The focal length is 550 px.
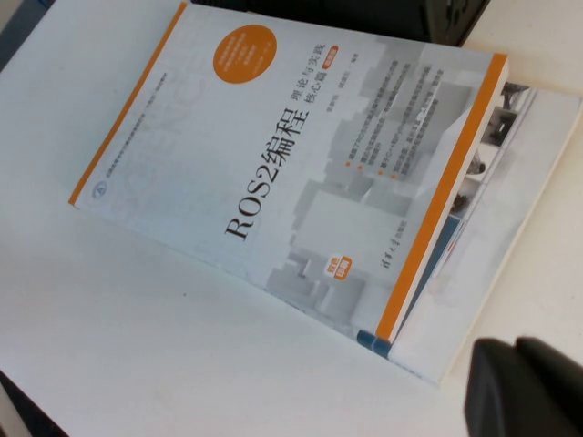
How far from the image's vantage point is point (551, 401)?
89 millimetres

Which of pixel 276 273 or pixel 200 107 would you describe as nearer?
pixel 276 273

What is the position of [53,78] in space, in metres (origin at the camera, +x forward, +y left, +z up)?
(0.536, 0.227, 0.146)

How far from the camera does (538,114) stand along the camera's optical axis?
13.27 inches

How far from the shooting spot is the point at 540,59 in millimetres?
379

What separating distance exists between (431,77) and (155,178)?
7.89 inches

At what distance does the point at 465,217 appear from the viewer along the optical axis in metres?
0.329

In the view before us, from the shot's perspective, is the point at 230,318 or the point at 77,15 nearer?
the point at 230,318

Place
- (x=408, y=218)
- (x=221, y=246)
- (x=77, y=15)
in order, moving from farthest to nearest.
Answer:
(x=77, y=15) → (x=221, y=246) → (x=408, y=218)

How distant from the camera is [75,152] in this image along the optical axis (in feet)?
1.612

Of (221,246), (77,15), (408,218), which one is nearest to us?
(408,218)

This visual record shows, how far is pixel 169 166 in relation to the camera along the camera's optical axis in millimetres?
396

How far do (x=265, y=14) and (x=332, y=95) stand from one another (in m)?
0.116

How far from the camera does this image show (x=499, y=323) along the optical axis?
0.326m

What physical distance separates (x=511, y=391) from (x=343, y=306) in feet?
0.750

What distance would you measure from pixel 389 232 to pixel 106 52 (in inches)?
13.77

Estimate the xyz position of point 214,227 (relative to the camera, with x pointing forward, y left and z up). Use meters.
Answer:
(0.368, 0.050, 0.002)

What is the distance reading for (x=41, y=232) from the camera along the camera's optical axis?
47.1 centimetres

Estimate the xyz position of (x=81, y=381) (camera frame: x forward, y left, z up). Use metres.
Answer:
(0.407, 0.152, -0.111)

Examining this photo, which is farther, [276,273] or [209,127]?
[209,127]

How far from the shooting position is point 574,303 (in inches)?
12.48

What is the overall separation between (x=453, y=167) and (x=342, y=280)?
9.3 cm

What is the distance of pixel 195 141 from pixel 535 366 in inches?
12.90
